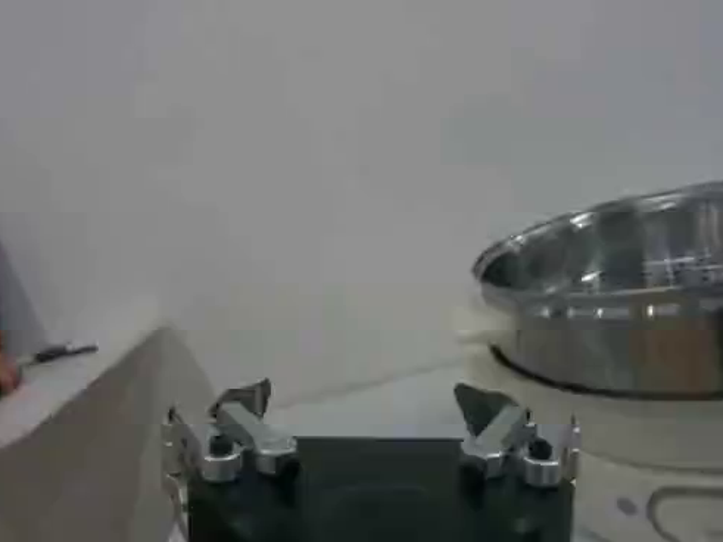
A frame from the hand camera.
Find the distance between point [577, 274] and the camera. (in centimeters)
52.0
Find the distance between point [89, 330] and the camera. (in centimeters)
78.1
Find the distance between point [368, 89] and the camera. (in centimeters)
66.4
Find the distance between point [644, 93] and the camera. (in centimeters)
65.0
